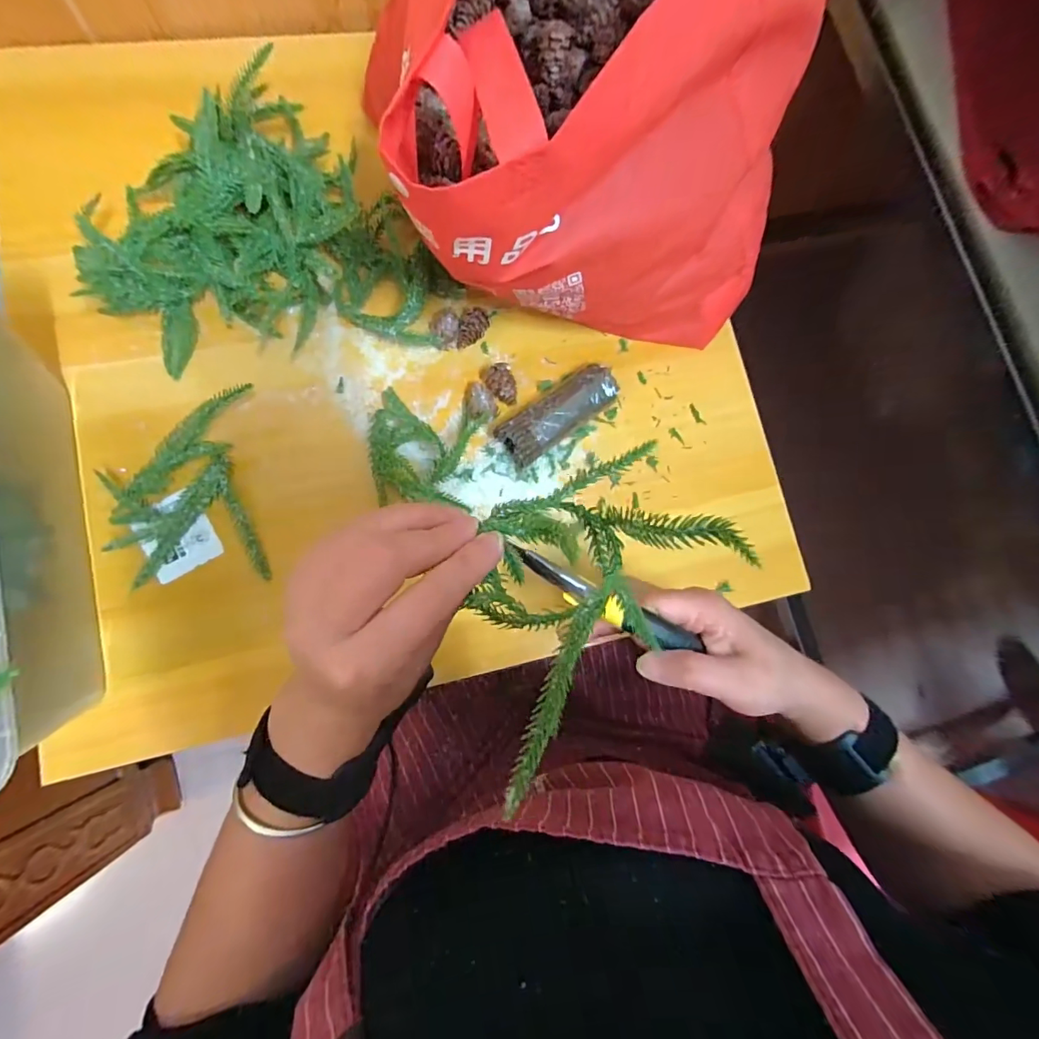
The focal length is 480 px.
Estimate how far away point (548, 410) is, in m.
0.383
